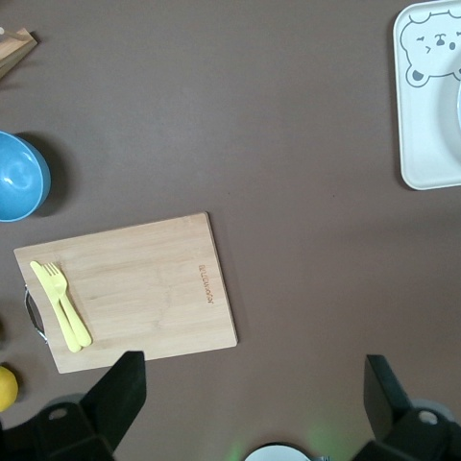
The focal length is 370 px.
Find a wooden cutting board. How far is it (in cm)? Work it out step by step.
Pixel: (148, 293)
Edges: (39, 313), (222, 279)
Apparent size = √((222 − 39)² + (313 − 279)²) = 186 px
Physical size ≈ 32.6 cm
Distance = focal length × physical size / apparent size = 370 × 32.6 / 186 = 64.8 cm
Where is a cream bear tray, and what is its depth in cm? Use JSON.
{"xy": [439, 34], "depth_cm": 53.9}
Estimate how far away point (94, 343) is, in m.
0.652
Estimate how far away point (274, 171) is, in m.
0.591
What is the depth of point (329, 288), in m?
0.634
